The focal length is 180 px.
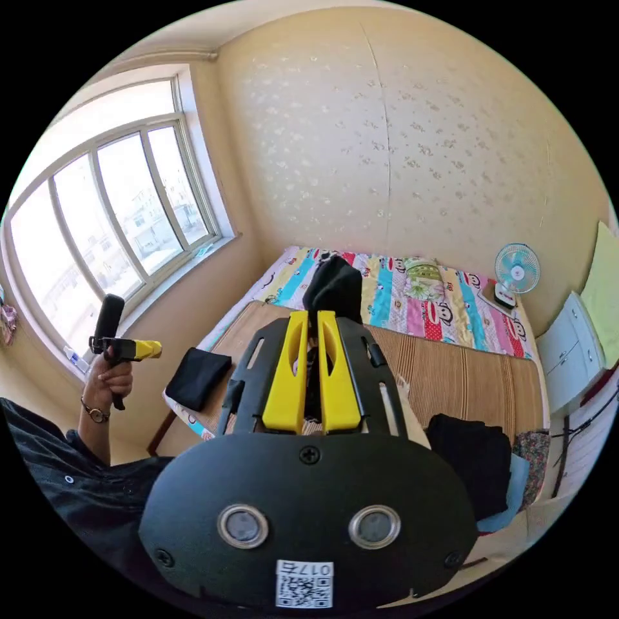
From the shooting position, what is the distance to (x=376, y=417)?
0.193 ft

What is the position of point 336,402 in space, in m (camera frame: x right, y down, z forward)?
(0.010, 0.034, 0.065)

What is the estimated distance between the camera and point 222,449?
4.3cm

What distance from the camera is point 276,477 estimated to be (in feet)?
0.125

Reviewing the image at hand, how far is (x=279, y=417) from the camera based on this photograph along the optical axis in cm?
6.0

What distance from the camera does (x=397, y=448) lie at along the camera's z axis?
4.4 cm

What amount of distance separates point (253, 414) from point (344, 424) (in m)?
0.034

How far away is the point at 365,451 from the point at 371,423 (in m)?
0.014

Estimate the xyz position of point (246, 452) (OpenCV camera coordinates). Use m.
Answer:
(-0.019, 0.041, 0.043)

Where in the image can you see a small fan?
(515, 268)

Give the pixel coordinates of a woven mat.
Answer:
(450, 373)

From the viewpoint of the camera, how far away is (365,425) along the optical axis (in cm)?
5.8

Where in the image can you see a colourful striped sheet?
(445,310)

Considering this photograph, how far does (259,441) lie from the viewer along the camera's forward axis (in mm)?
47

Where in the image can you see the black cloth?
[333,283]

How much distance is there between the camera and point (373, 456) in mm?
43
